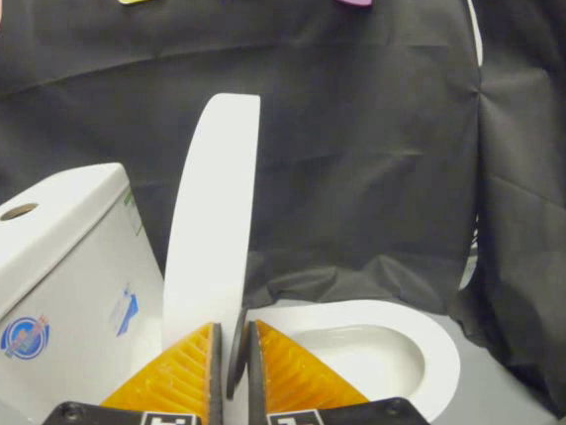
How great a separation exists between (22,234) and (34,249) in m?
0.03

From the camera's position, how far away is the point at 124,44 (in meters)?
0.65

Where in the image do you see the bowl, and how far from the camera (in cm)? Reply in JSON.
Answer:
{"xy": [384, 355], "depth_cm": 49.0}

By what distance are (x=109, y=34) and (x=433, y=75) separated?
933 mm

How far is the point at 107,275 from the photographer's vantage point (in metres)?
0.34

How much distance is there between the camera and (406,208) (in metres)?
1.05

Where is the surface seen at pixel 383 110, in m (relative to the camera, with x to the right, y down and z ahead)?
(0.320, -0.353, 0.906)

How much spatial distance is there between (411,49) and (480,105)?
0.927 feet

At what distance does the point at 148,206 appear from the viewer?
3.152 ft

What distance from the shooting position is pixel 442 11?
66.8 cm

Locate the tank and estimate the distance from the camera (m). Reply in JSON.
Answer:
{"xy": [33, 275], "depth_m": 0.204}

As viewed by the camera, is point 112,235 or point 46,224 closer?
point 46,224

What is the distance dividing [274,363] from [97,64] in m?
0.89

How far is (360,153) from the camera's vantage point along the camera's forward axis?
0.98 meters

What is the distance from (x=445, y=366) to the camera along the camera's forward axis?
0.39 metres

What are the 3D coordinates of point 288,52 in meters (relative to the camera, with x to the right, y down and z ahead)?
(0.030, -0.497, 0.767)

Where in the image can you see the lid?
(211, 225)

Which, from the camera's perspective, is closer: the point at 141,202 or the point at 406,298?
the point at 141,202

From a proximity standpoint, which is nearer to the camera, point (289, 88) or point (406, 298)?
point (289, 88)

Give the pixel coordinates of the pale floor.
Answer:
(507, 420)

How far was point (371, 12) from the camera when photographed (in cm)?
73.2
